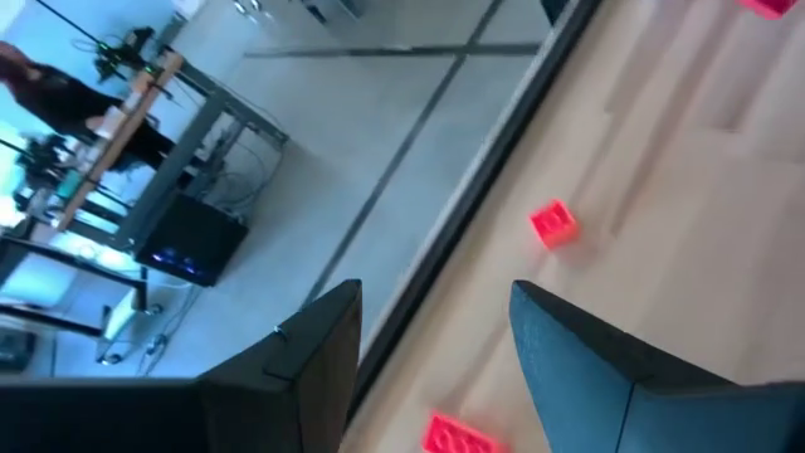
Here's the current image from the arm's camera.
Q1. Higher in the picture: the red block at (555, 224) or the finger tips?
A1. The red block at (555, 224).

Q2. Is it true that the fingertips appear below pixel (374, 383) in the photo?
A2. No.

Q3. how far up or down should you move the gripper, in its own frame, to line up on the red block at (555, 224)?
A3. Down by 5.9 cm.

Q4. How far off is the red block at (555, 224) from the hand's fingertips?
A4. 26.9 cm.

